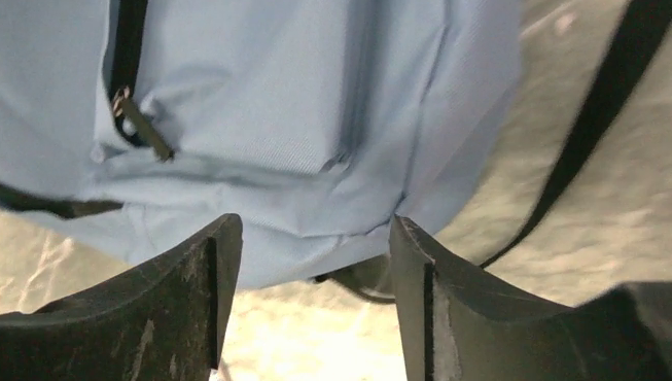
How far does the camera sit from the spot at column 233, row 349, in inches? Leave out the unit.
12.5
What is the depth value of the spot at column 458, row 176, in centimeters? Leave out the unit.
22.7
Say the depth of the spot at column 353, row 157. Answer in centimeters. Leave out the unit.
20.3
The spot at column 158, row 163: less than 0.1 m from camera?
no
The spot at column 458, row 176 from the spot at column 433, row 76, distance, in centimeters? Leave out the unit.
6.3
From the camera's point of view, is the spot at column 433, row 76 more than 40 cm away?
no
